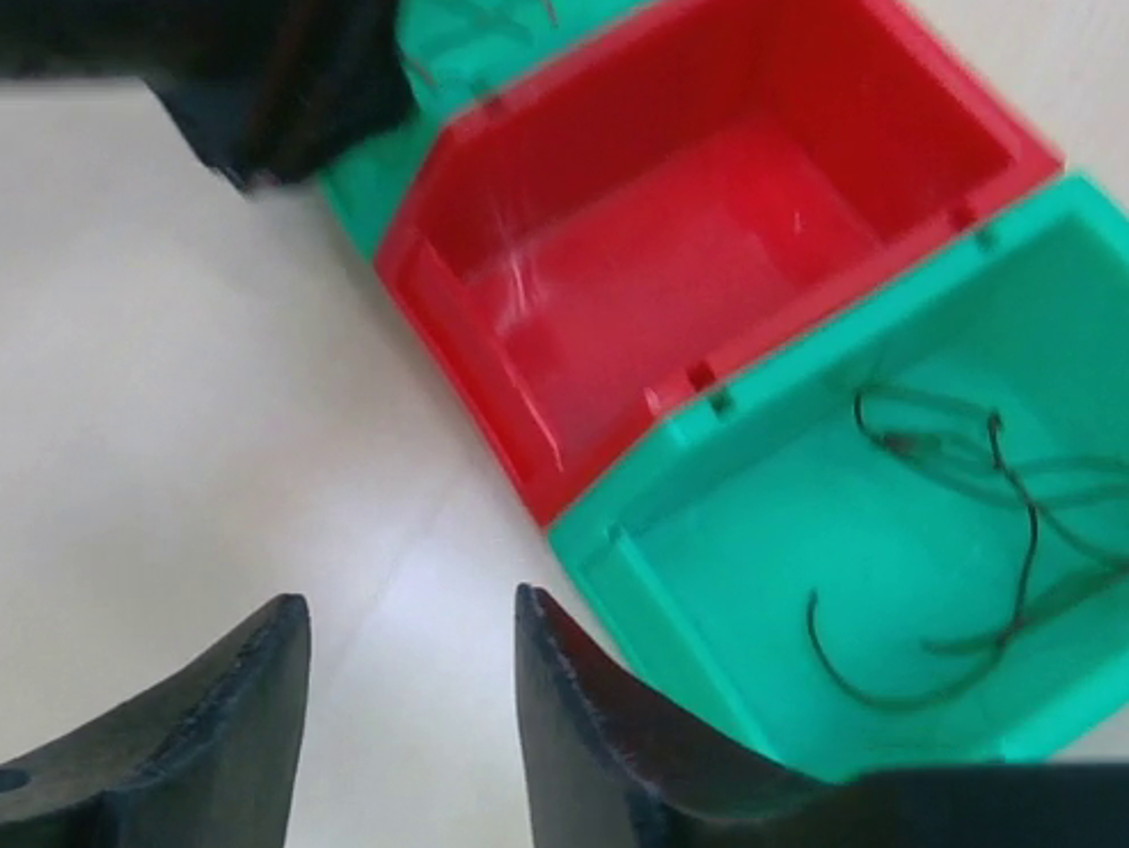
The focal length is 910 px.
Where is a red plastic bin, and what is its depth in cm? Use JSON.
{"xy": [729, 166], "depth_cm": 35.1}
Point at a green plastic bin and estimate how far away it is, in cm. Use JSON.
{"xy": [754, 500], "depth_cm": 31.2}
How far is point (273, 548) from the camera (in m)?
0.336
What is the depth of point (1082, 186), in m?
0.250
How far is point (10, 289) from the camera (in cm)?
38.4
